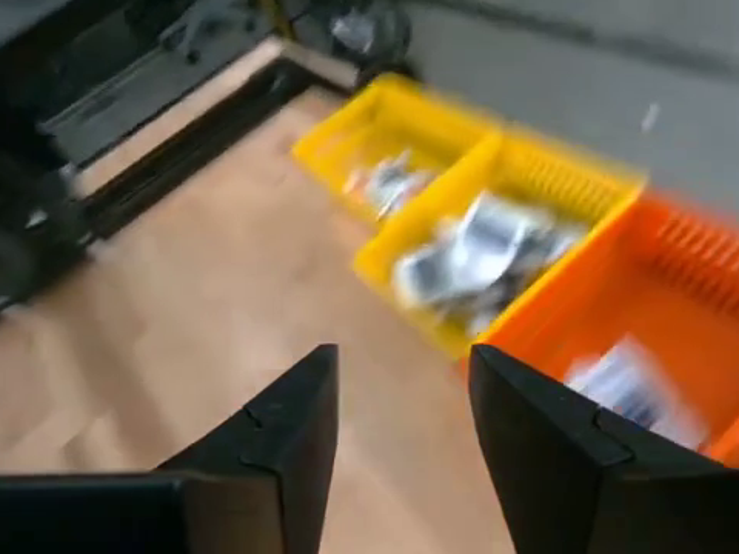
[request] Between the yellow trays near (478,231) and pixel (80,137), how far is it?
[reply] about 3449mm
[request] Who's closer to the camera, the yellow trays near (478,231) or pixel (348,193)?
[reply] the yellow trays near (478,231)
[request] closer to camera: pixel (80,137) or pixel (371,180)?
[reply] pixel (371,180)
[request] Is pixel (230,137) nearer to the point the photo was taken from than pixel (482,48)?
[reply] yep
